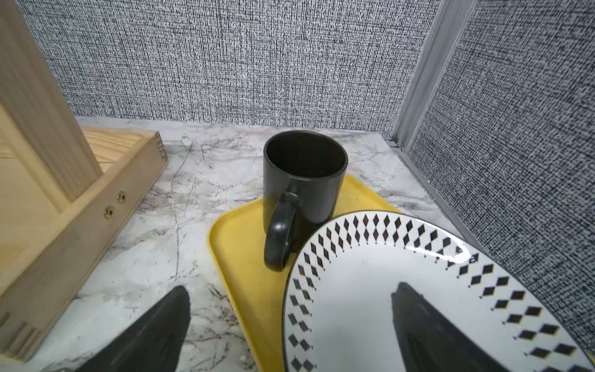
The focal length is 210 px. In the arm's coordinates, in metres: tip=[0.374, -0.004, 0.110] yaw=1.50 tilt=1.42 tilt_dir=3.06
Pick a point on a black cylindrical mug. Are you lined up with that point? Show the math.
Black cylindrical mug: at (304, 157)
Where the gripper would land if lowered straight down: (286, 345)
Error right in the image ≈ 0.015 m
Error up in the image ≈ 0.158 m
Image right, in the arm's axes = (cos(yaw), sin(yaw)) = (cos(1.50), sin(1.50)) = (0.071, 0.997)
Image up, in the arm's axes = (-sin(yaw), cos(yaw)) = (-0.997, 0.071)
Move = error right × image right + error up × image up = 0.015 × (0.071, 0.997) + 0.158 × (-0.997, 0.071) = (-0.156, 0.026) m
New position = tip + move = (0.374, -0.004) + (-0.156, 0.026) = (0.218, 0.022) m
Distance to move = √((-0.156)² + 0.026²) = 0.158 m
Lined up (within 0.02 m)? 0.158 ≥ 0.02, so no
